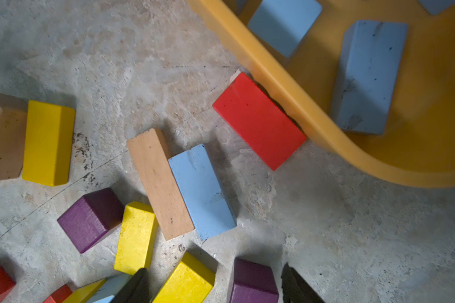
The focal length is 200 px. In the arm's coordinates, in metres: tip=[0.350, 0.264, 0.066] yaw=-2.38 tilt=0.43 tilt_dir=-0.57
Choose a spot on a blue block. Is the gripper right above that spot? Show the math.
Blue block: at (213, 218)
Going straight down, the gripper lands at: (219, 238)
Error right in the image ~ -0.004 m
Error up in the image ~ 0.013 m
Image right, in the arm's axes = (cos(yaw), sin(yaw)) = (cos(-2.38), sin(-2.38)) = (-0.724, -0.690)
Image up, in the arm's axes = (-sin(yaw), cos(yaw)) = (0.690, -0.724)
Move = error right * image right + error up * image up = -0.004 * (-0.724, -0.690) + 0.013 * (0.690, -0.724) = (0.012, -0.007) m
New position = tip + move = (0.350, 0.264) + (0.012, -0.007) = (0.362, 0.257) m
Length of the move = sqrt(0.012**2 + (-0.007)**2) = 0.014 m
Lined up (within 0.02 m)? 0.014 < 0.02, so yes
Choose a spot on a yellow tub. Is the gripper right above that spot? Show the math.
Yellow tub: at (431, 150)
Going straight down, the gripper lands at: (219, 238)
Error right in the image ~ 0.103 m
Error up in the image ~ 0.059 m
Image right, in the arm's axes = (cos(yaw), sin(yaw)) = (cos(-2.38), sin(-2.38)) = (-0.724, -0.690)
Image up, in the arm's axes = (-sin(yaw), cos(yaw)) = (0.690, -0.724)
Move = error right * image right + error up * image up = 0.103 * (-0.724, -0.690) + 0.059 * (0.690, -0.724) = (-0.034, -0.114) m
New position = tip + move = (0.350, 0.264) + (-0.034, -0.114) = (0.316, 0.150) m
Length of the move = sqrt((-0.034)**2 + (-0.114)**2) = 0.119 m
Lined up (within 0.02 m)? 0.119 >= 0.02, so no
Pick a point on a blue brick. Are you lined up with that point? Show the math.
Blue brick: at (287, 12)
Going straight down, the gripper lands at: (219, 238)
Error right in the image ~ 0.038 m
Error up in the image ~ 0.128 m
Image right, in the arm's axes = (cos(yaw), sin(yaw)) = (cos(-2.38), sin(-2.38)) = (-0.724, -0.690)
Image up, in the arm's axes = (-sin(yaw), cos(yaw)) = (0.690, -0.724)
Move = error right * image right + error up * image up = 0.038 * (-0.724, -0.690) + 0.128 * (0.690, -0.724) = (0.061, -0.119) m
New position = tip + move = (0.350, 0.264) + (0.061, -0.119) = (0.411, 0.145) m
Length of the move = sqrt(0.061**2 + (-0.119)**2) = 0.134 m
Lined up (within 0.02 m)? 0.134 >= 0.02, so no
